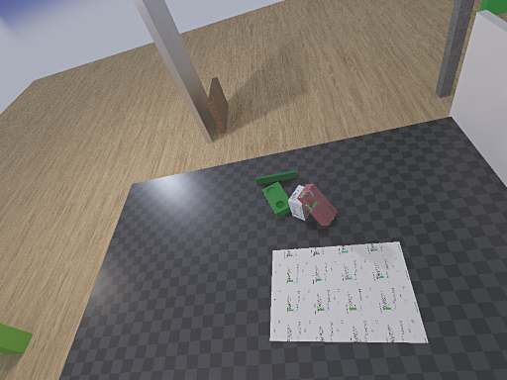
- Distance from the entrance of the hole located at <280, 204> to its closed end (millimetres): 10
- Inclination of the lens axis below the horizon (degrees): 46
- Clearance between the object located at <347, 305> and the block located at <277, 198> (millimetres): 100
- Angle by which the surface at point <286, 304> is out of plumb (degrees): 90
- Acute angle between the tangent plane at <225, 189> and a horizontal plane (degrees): 0
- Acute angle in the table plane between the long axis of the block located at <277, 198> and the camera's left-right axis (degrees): 69
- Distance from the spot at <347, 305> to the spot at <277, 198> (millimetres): 329
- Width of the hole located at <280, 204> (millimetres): 27
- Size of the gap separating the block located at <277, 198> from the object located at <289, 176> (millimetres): 22
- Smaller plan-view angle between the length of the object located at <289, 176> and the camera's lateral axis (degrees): 0
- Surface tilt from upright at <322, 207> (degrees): 34
